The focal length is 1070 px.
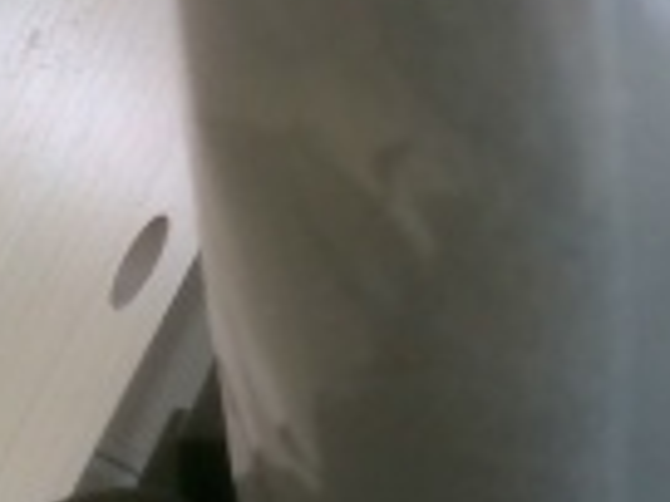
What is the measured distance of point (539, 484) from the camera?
6.0 cm

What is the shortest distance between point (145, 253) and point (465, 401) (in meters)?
0.481

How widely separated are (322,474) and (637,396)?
0.77 inches

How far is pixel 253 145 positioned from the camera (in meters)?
0.062

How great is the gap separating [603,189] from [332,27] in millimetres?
17

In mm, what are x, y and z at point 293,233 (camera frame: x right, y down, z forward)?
(-2, -1, 62)

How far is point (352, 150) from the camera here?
0.194ft

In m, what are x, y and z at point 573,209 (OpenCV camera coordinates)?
(0.013, -0.002, 0.057)

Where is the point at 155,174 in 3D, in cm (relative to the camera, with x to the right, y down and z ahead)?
(-7.9, -3.4, 48.9)

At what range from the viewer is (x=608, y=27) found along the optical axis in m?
0.055

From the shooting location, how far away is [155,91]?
43.9cm

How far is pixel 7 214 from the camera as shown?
37.4cm

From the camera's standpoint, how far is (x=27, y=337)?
446 millimetres

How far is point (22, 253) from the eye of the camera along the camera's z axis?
1.319 feet

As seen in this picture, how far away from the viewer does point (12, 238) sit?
1.270 ft
